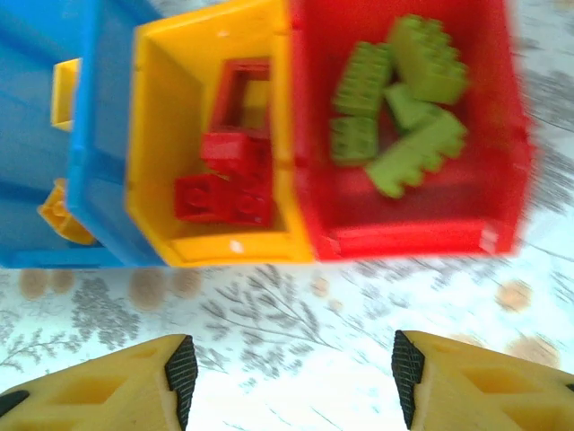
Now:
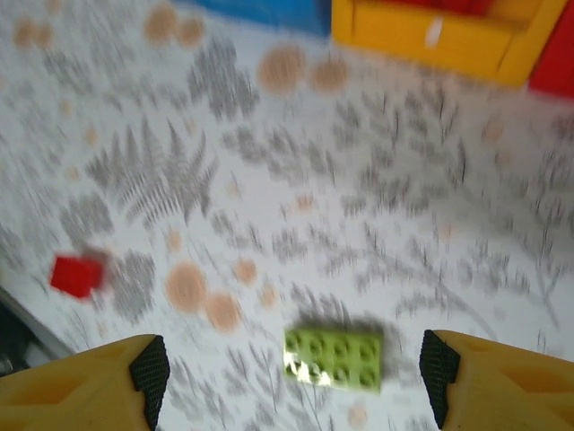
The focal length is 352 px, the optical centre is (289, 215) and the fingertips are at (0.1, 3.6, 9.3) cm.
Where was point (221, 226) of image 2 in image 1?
out of view
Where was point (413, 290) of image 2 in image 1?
out of view
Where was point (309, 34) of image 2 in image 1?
[153, 264]
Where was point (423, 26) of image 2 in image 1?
[225, 243]
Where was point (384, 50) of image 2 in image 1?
[211, 261]
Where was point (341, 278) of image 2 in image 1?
out of view
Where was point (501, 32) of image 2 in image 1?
[276, 235]
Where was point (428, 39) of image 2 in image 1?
[234, 248]
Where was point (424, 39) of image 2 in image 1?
[232, 249]
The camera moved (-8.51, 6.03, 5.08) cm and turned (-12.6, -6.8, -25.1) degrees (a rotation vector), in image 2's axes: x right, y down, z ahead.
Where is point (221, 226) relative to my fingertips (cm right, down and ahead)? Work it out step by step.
Match in image 1: out of view, so can't triangulate
Depth ≈ 28.5 cm
Right of the camera = (x - centre x) · depth / focal length = (221 - 289) · 28.5 / 352 = -5.5 cm
Down from the camera = (y - centre y) · depth / focal length = (226 - 215) · 28.5 / 352 = 0.9 cm
From the fingertips = (right, down, depth) - fingertips = (-5.5, 0.9, 28.5) - (0.1, 3.6, 9.3) = (-5.6, -2.7, 19.2) cm
Between the fingers? no
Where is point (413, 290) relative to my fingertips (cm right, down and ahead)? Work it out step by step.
Match in image 1: out of view, so can't triangulate
Depth ≈ 22.5 cm
Right of the camera = (x - centre x) · depth / focal length = (413 - 289) · 22.5 / 352 = 7.9 cm
Down from the camera = (y - centre y) · depth / focal length = (290 - 215) · 22.5 / 352 = 4.8 cm
From the fingertips = (right, down, depth) - fingertips = (7.9, 4.8, 22.5) - (0.1, 3.6, 9.3) = (7.8, 1.2, 13.2) cm
Between the fingers? no
